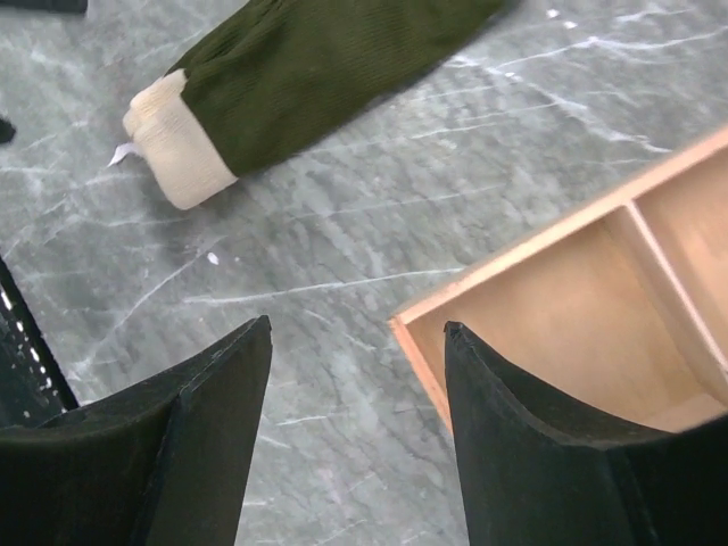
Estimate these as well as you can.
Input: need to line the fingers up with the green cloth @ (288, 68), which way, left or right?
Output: Left
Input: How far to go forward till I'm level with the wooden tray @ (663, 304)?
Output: Around 5.5 centimeters
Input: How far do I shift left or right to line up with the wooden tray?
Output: Right: 14.2 centimeters
